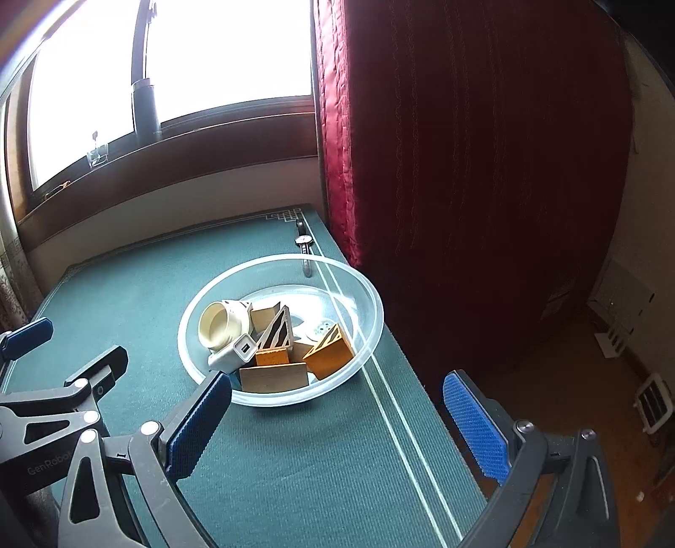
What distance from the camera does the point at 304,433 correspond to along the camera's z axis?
19.9cm

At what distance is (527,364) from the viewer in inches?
34.90

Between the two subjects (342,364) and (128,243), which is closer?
(342,364)

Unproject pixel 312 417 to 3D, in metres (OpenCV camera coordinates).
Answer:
(-0.024, 0.107, 0.212)

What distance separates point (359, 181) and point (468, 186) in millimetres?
193

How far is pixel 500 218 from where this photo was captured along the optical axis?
43.2cm

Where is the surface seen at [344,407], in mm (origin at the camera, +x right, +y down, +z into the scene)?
(5, 100, 219)

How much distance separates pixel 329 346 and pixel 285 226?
1.173ft

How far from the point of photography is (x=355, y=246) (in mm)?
424

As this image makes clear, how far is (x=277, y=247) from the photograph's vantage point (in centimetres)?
44.8

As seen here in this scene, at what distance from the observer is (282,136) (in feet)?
1.631

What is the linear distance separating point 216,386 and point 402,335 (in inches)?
19.03

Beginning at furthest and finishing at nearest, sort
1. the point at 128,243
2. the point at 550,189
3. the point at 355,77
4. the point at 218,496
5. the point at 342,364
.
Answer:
the point at 128,243 → the point at 550,189 → the point at 355,77 → the point at 342,364 → the point at 218,496

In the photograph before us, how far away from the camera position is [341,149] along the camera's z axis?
36.6cm

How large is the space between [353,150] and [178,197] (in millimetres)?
438

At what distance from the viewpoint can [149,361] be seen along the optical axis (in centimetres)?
24.8

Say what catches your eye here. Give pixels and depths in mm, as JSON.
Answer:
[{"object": "small dark-strapped wristwatch", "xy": [303, 239], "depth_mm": 453}, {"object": "wooden blocks", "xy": [274, 377], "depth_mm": 212}]

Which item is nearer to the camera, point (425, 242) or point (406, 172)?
point (406, 172)
